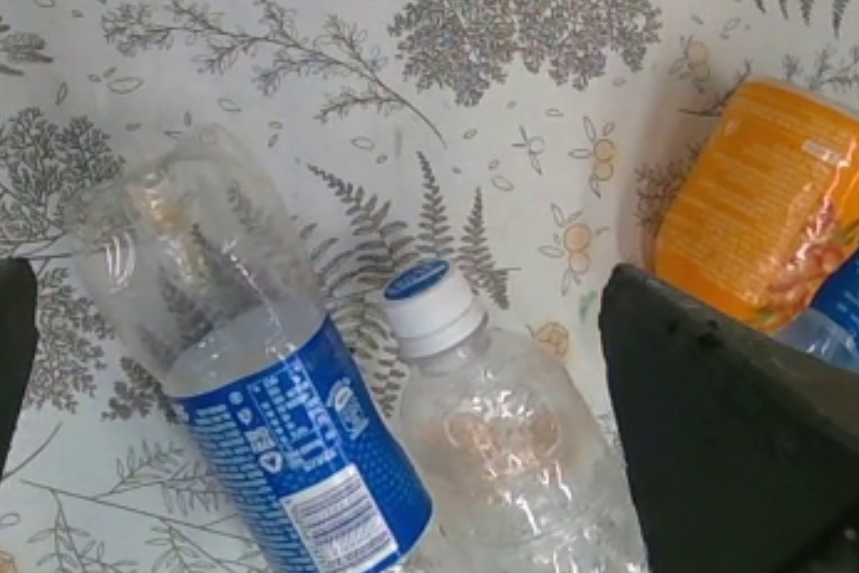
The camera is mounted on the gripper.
If the white cap at (433, 308) were spun around to face directly away from the blue-labelled bottle at (189, 254), which side of the picture would it be facing, right or left?

right

To separate the white cap at (433, 308) from the blue-labelled bottle at (189, 254) by inserting the gripper between them, on which side of the white cap at (433, 308) does it enter in the image, right or left?

left

